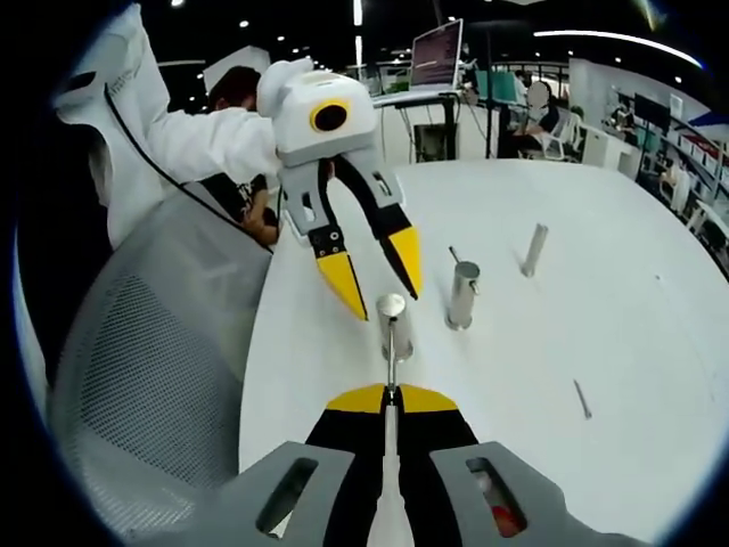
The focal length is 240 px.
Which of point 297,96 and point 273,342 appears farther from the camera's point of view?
point 273,342

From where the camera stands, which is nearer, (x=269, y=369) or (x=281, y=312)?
(x=269, y=369)

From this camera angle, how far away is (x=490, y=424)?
141 mm

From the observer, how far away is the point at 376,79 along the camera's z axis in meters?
3.493

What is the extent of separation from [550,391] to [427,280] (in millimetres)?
169

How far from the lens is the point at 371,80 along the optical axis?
348.3 centimetres

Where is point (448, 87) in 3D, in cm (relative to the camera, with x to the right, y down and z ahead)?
(18.5, -51.8, 48.1)

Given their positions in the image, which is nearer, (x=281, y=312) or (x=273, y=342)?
(x=273, y=342)

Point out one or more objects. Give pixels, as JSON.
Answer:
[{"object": "mesh chair", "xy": [149, 377]}, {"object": "cotter pin", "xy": [390, 369]}]

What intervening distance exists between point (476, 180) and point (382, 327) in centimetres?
40.2

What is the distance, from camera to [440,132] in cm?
208.4

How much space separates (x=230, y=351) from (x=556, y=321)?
348mm

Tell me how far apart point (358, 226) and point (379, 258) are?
8.6cm

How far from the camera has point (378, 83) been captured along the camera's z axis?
3550 mm

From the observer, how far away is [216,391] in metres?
0.187

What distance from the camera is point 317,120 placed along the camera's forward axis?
128mm

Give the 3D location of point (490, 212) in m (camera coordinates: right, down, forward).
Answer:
(0.175, -0.104, 0.342)

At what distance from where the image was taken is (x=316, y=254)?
15.5cm
